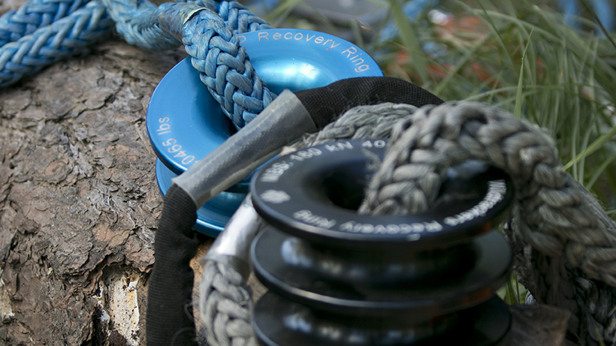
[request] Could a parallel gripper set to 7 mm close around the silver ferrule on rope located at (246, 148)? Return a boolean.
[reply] false
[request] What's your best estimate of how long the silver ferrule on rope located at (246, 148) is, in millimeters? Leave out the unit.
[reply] 67
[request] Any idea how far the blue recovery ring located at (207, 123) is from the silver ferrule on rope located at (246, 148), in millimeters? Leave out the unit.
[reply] 72
